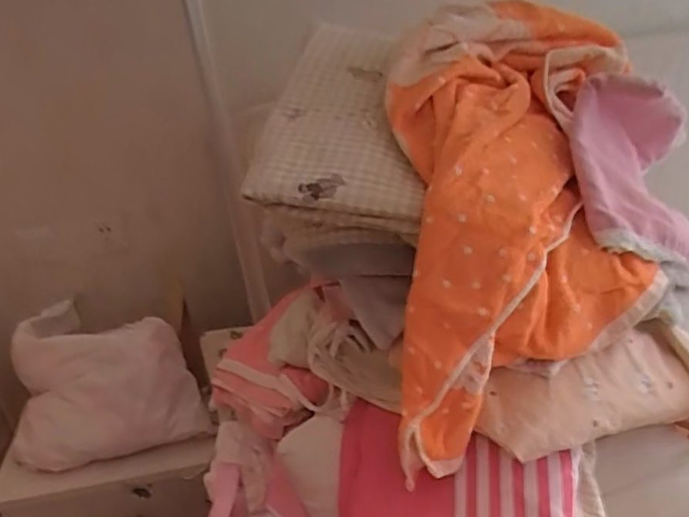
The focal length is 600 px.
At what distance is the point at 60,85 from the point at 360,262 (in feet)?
2.58

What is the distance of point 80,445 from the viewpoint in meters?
1.09

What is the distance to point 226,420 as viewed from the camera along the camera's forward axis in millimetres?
1069

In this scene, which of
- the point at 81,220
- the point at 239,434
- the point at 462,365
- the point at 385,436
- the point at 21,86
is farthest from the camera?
the point at 81,220

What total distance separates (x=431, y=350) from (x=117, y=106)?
849 mm

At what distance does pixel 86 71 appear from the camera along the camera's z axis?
1.14 metres

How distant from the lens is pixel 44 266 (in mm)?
1298

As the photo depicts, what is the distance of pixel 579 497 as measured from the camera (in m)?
0.69

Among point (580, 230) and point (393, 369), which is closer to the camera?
point (580, 230)

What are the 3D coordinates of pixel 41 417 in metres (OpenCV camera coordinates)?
(-0.558, 0.292, 1.104)

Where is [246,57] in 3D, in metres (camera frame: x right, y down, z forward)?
(-0.144, -0.297, 0.884)

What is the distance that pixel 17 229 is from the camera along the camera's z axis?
4.162 feet

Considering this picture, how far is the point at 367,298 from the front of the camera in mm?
837

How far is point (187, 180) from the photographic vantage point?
3.868 feet

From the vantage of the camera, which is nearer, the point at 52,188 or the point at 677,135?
the point at 677,135

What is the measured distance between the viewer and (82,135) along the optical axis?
1.23m

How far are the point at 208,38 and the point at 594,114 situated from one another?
578 millimetres

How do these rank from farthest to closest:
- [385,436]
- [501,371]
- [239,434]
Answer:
[239,434] > [385,436] > [501,371]

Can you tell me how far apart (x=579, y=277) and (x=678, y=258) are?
14.5 centimetres

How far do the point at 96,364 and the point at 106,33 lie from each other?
23.50 inches

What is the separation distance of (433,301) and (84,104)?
2.888 feet

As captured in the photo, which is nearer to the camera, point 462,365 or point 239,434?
point 462,365

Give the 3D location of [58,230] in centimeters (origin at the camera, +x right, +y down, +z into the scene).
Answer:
(-62.0, -6.0, 129.9)
